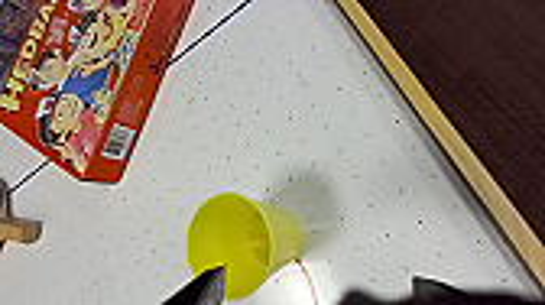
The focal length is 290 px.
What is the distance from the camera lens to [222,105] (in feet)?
1.059

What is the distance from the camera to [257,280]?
0.215 m

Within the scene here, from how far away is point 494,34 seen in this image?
0.887 metres

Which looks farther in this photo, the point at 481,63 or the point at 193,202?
the point at 481,63

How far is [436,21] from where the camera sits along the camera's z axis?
965 millimetres

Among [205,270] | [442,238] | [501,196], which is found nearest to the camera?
[205,270]

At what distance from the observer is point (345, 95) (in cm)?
26.3

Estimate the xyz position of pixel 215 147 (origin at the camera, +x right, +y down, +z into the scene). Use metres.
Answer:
(-0.060, -0.005, 0.316)

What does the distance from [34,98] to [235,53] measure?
304 mm

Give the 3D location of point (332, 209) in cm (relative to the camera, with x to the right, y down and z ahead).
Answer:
(5.1, 4.8, 24.8)

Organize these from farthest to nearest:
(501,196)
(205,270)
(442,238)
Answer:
(442,238)
(501,196)
(205,270)

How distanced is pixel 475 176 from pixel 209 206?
0.606 feet

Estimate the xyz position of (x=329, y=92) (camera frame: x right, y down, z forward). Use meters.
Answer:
(0.053, -0.055, 0.270)

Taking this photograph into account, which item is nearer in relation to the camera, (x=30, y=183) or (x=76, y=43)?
(x=76, y=43)

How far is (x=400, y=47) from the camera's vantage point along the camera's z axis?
1.034 meters

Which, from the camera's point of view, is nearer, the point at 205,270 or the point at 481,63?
the point at 205,270

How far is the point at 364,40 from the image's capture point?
0.262 meters

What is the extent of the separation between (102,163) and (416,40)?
103.4cm

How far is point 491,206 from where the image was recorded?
189mm

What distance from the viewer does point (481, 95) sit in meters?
0.866

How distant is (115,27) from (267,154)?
0.831 ft

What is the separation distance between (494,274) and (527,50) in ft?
3.108

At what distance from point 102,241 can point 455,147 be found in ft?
1.290
